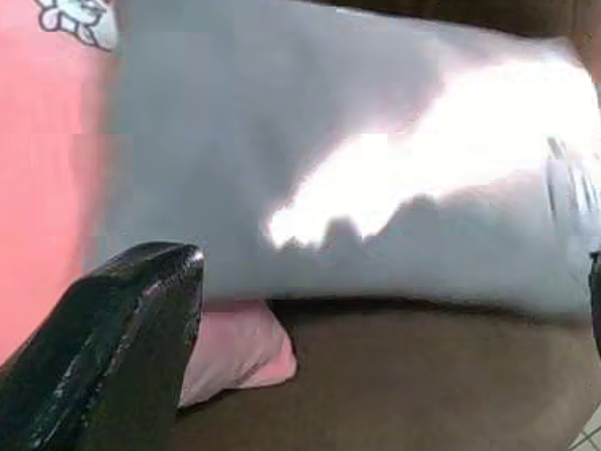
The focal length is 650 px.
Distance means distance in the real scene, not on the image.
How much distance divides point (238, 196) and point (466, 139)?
172 millimetres

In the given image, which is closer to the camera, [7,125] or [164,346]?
[164,346]

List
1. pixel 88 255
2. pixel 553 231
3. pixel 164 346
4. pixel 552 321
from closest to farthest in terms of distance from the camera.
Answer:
1. pixel 164 346
2. pixel 88 255
3. pixel 553 231
4. pixel 552 321

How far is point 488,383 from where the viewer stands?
0.525m

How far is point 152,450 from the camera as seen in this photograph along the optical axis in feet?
0.277

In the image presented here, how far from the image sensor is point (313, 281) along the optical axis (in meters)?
0.434

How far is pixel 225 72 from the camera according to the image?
431mm

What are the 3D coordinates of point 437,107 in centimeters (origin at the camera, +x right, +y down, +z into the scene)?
(9.8, -8.4, 45.9)

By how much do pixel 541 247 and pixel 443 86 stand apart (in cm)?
13.9

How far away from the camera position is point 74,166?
437mm

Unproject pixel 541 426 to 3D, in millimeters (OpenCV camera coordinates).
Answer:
(195, 163, 520)

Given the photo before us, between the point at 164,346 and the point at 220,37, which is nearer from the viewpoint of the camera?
the point at 164,346

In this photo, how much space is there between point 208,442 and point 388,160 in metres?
0.248

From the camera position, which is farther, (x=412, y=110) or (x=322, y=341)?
(x=322, y=341)

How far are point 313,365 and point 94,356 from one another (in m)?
0.462

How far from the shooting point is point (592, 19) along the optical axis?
0.639 meters

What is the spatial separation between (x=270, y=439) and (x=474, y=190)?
9.38 inches

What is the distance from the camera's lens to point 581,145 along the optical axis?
19.75 inches

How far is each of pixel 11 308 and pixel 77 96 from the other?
0.514ft

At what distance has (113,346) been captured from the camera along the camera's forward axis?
0.071 metres

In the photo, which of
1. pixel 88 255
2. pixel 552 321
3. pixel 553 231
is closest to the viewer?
pixel 88 255

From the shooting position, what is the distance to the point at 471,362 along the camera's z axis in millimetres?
531

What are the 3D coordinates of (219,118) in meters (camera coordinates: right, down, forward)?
(-0.052, -0.068, 0.418)
